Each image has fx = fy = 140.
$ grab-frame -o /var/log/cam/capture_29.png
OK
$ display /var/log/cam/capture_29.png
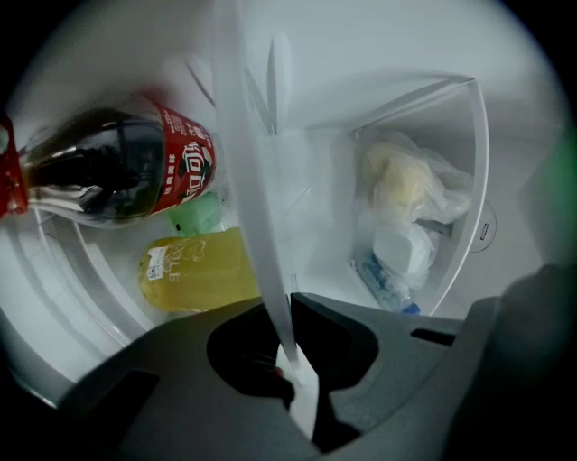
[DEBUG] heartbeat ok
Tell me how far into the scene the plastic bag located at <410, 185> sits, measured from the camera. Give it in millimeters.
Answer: approx. 168 mm
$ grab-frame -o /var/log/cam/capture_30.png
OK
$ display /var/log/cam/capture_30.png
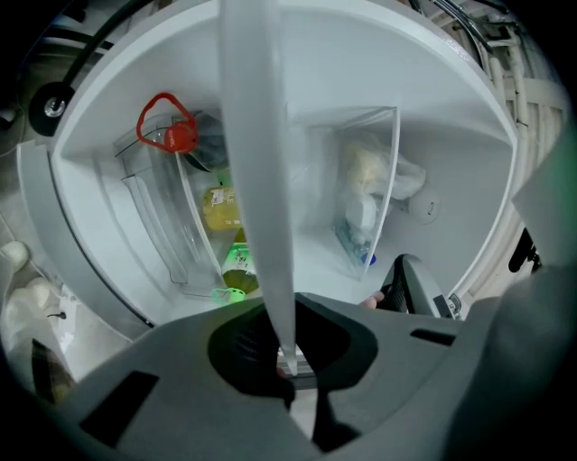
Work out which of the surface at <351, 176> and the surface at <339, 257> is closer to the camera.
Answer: the surface at <351, 176>
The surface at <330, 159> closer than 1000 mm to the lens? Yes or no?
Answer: yes
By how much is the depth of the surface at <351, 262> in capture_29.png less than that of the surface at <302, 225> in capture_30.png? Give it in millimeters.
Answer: 163 mm
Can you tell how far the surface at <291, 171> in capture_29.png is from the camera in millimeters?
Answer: approx. 299 mm
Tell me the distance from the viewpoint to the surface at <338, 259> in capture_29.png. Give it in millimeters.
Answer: approx. 412 mm
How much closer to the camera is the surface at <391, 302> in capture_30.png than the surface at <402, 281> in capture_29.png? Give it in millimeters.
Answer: 92 mm
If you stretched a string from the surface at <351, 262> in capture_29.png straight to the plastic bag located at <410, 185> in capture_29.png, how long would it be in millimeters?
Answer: approx. 294 mm
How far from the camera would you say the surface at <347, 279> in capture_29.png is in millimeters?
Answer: approx. 363 mm
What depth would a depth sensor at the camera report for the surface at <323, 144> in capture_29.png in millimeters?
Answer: approx. 281 mm
